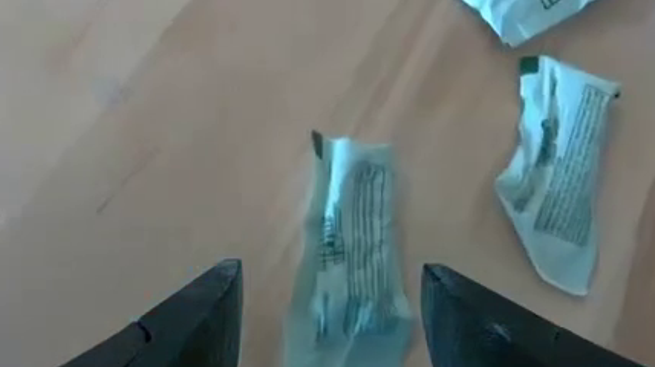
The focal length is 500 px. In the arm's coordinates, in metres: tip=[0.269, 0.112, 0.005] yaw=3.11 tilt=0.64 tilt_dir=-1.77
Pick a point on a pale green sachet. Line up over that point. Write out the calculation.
Pale green sachet: pixel (346, 321)
Going straight down, the gripper lands at: (336, 292)
Error right in the picture ≈ 0.003 m
Error up in the picture ≈ -0.007 m
Picture right, in the arm's axes = (cos(yaw), sin(yaw)) = (cos(3.11), sin(3.11)) = (-1.000, 0.032)
Picture up, in the arm's axes = (-sin(yaw), cos(yaw)) = (-0.032, -1.000)
Move = error right * picture right + error up * picture up = 0.003 * (-1.000, 0.032) + (-0.007) * (-0.032, -1.000) = (-0.003, 0.007) m
Target = tip + move = (0.269, 0.112) + (-0.003, 0.007) = (0.266, 0.119) m
Distance to move = sqrt((-0.003)^2 + 0.007^2) = 0.008 m
Lined up before moving (within 0.02 m)? 0.008 < 0.02, so yes
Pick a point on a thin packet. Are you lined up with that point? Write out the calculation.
Thin packet: pixel (547, 181)
Going straight down, the gripper lands at: (336, 292)
Error right in the picture ≈ 0.057 m
Error up in the picture ≈ 0.029 m
Picture right, in the arm's axes = (cos(yaw), sin(yaw)) = (cos(3.11), sin(3.11)) = (-1.000, 0.032)
Picture up, in the arm's axes = (-sin(yaw), cos(yaw)) = (-0.032, -1.000)
Move = error right * picture right + error up * picture up = 0.057 * (-1.000, 0.032) + 0.029 * (-0.032, -1.000) = (-0.058, -0.027) m
Target = tip + move = (0.269, 0.112) + (-0.058, -0.027) = (0.211, 0.085) m
Distance to move = sqrt((-0.058)^2 + (-0.027)^2) = 0.064 m
Lined up (within 0.02 m)? 0.064 >= 0.02, so no
